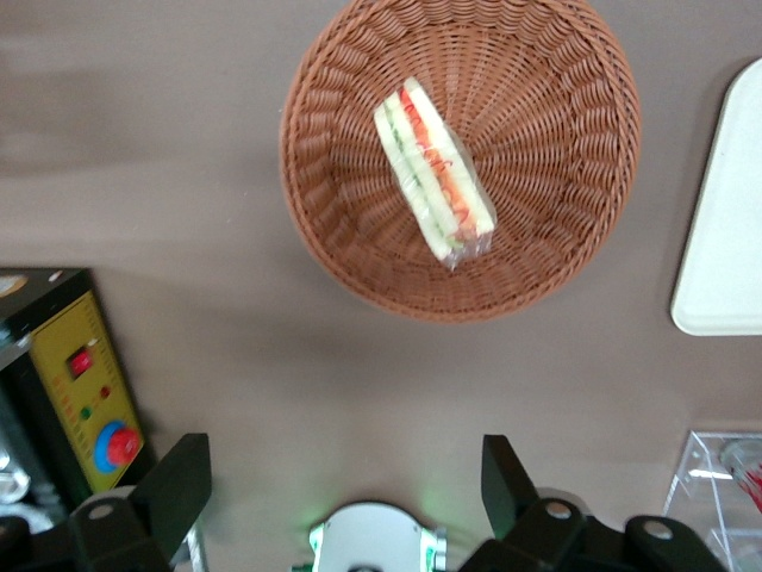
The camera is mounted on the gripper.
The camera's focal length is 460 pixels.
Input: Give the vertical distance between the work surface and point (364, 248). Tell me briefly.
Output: It's 2.1 cm up.
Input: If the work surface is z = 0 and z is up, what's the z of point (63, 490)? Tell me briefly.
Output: Its height is 13.0 cm.
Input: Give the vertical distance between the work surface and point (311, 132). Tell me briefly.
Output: Its height is 3.9 cm.
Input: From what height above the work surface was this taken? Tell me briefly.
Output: It's 44.6 cm up.
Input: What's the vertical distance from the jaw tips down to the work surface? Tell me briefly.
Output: The drop is 32.6 cm.
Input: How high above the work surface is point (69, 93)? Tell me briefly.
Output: It's 0.0 cm up.
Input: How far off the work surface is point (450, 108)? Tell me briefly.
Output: Its height is 1.8 cm.
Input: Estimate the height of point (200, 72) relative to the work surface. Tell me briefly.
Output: Its height is 0.0 cm.
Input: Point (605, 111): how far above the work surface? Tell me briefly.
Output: Its height is 4.3 cm.
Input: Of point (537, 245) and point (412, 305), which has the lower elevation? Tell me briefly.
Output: It's point (537, 245).
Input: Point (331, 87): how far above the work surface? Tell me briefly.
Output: Its height is 3.2 cm.
